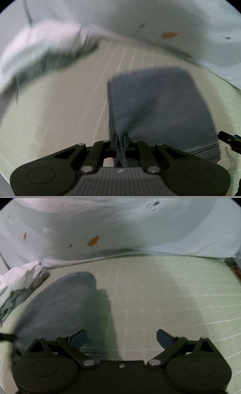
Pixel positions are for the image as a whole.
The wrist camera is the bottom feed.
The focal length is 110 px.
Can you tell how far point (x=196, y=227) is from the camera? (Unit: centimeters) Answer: 28.7 cm
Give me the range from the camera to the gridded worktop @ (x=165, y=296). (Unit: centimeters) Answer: 27.8 cm
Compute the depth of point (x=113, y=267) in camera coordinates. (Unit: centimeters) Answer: 41.4 cm
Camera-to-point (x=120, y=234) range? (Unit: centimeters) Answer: 36.6 cm
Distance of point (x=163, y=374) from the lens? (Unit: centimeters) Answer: 4.5 cm
